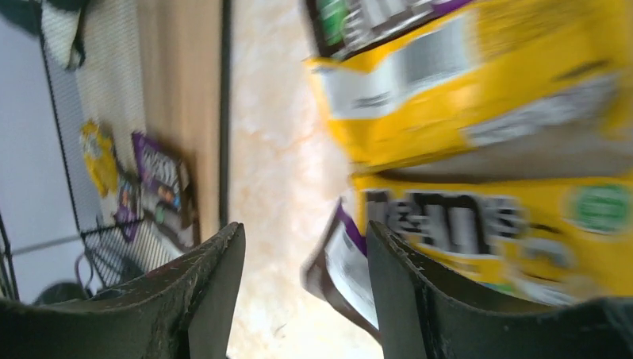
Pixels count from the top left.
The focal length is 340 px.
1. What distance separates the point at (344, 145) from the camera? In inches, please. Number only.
6.1
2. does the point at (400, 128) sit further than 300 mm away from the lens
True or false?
False.
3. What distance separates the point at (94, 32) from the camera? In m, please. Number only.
0.513
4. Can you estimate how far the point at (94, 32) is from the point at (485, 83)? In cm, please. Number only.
59.6
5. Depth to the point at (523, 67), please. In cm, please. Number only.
9.7
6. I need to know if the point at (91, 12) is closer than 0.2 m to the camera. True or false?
False.
